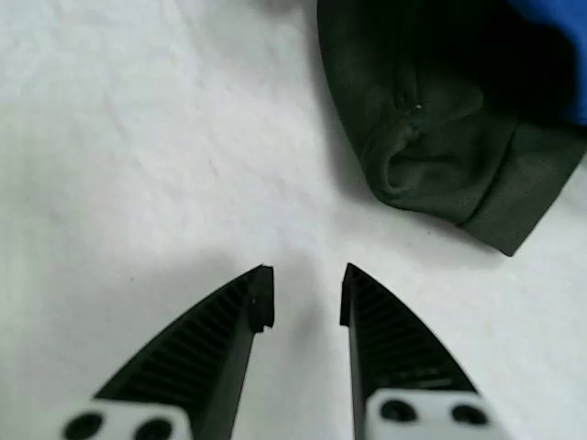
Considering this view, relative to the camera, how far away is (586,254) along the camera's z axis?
0.160 metres

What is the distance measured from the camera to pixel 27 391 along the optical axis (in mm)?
153

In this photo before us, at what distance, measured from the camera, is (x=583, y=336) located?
15.5cm

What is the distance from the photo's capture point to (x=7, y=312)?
0.519ft

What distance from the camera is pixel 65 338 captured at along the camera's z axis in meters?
0.158

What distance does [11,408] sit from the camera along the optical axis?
0.496 feet

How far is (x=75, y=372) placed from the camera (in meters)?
0.156

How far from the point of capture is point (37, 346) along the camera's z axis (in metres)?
0.157

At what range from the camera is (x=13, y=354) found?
6.10 inches
